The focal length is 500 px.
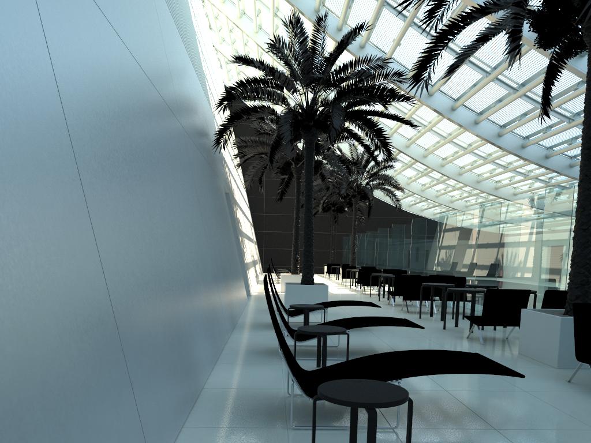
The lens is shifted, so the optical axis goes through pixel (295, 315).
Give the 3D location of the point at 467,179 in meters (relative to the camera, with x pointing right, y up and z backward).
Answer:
(8.19, 6.46, -23.99)

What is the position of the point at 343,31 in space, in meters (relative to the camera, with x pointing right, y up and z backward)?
(1.62, 9.69, -17.17)

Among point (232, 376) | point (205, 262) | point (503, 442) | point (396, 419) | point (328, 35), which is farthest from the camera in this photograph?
point (328, 35)

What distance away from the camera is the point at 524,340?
7041mm

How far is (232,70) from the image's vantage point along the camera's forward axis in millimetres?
31685

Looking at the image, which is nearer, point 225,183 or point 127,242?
point 127,242

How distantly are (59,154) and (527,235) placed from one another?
9.96 meters

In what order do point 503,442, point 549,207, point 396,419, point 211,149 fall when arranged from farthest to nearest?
point 211,149
point 549,207
point 396,419
point 503,442

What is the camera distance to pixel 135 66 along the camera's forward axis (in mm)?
4905

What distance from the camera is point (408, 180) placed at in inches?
1166

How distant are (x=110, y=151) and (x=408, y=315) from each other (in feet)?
29.9

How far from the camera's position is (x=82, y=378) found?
2239mm

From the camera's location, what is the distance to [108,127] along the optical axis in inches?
138

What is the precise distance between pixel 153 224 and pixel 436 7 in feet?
18.8

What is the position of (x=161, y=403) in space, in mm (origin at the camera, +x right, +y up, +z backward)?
(-907, -600, -3415)

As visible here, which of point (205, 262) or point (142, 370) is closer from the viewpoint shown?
point (142, 370)

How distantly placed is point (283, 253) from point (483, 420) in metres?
33.0

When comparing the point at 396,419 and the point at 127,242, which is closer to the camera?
the point at 127,242

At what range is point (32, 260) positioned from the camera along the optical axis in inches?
78.6

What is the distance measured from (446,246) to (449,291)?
5.66m

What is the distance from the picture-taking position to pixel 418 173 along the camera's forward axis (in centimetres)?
2838

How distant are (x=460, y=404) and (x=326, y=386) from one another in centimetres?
201

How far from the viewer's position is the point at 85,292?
8.12 feet
